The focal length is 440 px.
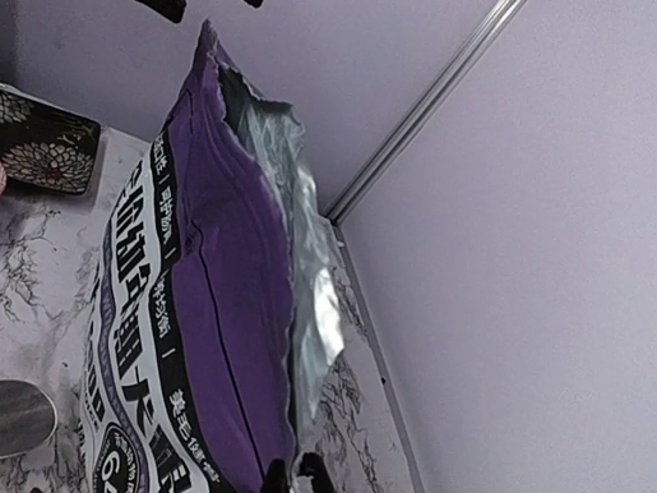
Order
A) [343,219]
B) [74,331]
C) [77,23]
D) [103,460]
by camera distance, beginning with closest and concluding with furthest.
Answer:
[103,460]
[74,331]
[77,23]
[343,219]

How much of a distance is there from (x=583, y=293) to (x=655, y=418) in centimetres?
17.2

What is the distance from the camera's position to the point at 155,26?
2.013 feet

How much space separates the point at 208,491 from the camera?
114mm

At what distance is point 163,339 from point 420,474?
19.74 inches

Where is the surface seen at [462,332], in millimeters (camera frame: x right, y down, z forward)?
(188, 119, 589)

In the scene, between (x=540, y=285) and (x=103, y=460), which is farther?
(x=540, y=285)

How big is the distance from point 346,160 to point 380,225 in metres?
0.15

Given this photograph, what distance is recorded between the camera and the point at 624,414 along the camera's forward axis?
369 mm

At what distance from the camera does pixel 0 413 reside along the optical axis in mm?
232

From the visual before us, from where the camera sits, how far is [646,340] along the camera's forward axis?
380mm

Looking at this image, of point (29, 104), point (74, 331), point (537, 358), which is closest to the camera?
point (74, 331)

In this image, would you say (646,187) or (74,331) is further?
(646,187)

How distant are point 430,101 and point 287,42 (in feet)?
0.95

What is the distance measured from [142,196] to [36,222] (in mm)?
315

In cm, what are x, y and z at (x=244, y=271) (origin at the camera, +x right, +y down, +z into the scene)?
(-2.4, 0.7, 12.2)

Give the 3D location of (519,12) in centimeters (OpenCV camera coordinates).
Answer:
(36.0, -42.8, 68.4)

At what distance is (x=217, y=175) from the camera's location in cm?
14.6

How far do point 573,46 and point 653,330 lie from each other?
44.2cm

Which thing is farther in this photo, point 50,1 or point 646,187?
point 50,1

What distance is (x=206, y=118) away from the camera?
0.16 m

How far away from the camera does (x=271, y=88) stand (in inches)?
29.00

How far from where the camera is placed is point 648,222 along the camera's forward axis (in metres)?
0.42
